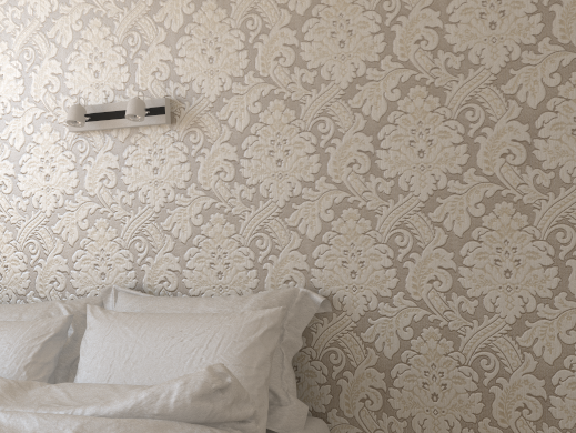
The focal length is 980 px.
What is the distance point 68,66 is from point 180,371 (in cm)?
103

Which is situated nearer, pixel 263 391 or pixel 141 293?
pixel 263 391

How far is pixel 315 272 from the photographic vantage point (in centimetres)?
250

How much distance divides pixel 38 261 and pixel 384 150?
3.59 feet

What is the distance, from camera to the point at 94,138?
109 inches

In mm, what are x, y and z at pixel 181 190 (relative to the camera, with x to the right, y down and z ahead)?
(-290, -71, 2651)

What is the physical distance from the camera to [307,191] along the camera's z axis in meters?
2.51

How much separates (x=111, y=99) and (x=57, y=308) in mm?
602

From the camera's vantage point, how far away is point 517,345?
232 centimetres

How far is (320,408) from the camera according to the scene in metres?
2.51

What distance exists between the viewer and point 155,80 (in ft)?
8.79

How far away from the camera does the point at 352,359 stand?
8.11 feet

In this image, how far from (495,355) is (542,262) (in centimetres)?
24

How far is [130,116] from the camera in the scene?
2614 millimetres

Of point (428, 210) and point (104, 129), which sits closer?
point (428, 210)

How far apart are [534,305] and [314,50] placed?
2.67 feet

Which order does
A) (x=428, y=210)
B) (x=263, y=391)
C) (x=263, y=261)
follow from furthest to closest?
(x=263, y=261) > (x=428, y=210) > (x=263, y=391)

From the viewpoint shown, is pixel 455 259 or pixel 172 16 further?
pixel 172 16

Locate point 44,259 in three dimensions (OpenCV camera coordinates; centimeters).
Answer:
(-71, 13, 284)

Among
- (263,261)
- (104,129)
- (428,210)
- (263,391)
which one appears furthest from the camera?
(104,129)

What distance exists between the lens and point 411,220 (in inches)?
94.7

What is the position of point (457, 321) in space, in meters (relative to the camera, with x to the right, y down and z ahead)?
(0.40, 0.24, 2.37)

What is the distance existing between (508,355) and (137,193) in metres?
1.07
